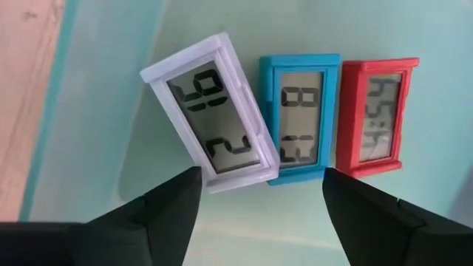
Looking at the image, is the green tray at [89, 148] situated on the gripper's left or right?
left
